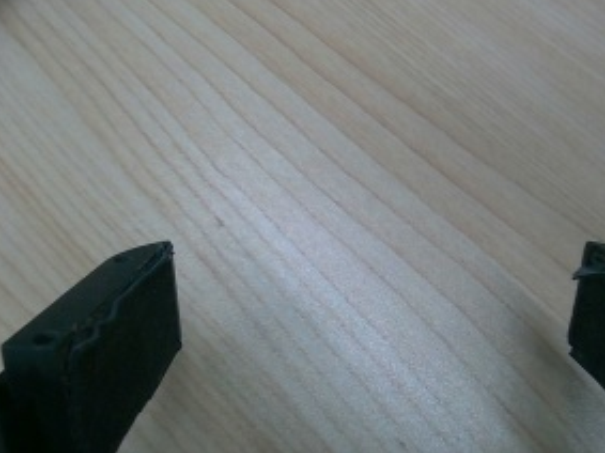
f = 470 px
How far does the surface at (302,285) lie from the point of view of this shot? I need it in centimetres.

approximately 11.6 centimetres

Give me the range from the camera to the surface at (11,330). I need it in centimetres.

approximately 11.6 centimetres

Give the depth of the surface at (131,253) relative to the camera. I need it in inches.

approximately 3.4 inches

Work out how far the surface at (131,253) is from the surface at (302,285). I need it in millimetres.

approximately 44 millimetres

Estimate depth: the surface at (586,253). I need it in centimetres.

approximately 8.2 centimetres

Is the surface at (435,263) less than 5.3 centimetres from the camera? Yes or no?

no

